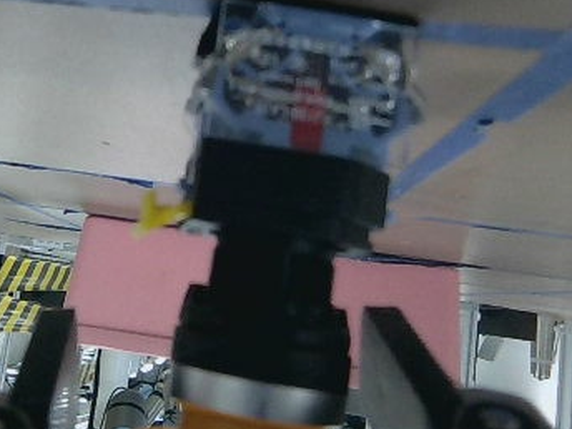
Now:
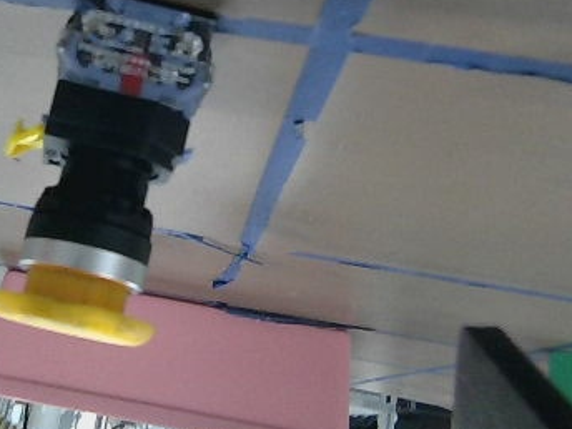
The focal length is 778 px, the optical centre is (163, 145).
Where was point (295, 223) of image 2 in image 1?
[434, 197]
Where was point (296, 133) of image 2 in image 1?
[477, 131]
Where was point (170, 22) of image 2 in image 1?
[353, 35]
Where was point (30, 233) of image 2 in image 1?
[172, 351]
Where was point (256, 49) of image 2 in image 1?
[461, 55]
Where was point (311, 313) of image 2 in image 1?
[420, 254]
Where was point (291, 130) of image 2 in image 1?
[471, 128]
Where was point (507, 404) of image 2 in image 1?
on the gripper
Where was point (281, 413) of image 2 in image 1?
hidden
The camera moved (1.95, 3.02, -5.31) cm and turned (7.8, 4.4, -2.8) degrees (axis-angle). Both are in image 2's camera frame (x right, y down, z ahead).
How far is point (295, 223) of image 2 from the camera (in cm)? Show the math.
Match in image 1: (434, 197)
Lens distortion: small
With the camera's turn undone = (434, 197) rotated by (-7.8, -4.4, 2.8) degrees = (368, 314)
Disparity in y = 314 - 223 = 91 px
Pixels from centre = 314 - 145 = 169 px
Depth = (focal length × move down - pixels from centre × move ahead) / disparity = (778 × 3.02 - 169 × (-5.31)) / 91 = (2349.56 - (-897.39)) / 91 = 3246.95 / 91 = 35.7 cm
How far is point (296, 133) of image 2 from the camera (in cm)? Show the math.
Match in image 1: (477, 131)
Lens distortion: small
With the camera's turn undone = (477, 131) rotated by (-7.8, -4.4, 2.8) degrees = (409, 250)
Disparity in y = 250 - 133 = 117 px
Pixels from centre = 250 - 145 = 105 px
Depth = (focal length × move down - pixels from centre × move ahead) / disparity = (778 × 3.02 - 105 × (-5.31)) / 117 = (2349.56 - (-557.55)) / 117 = 2907.11 / 117 = 24.8 cm
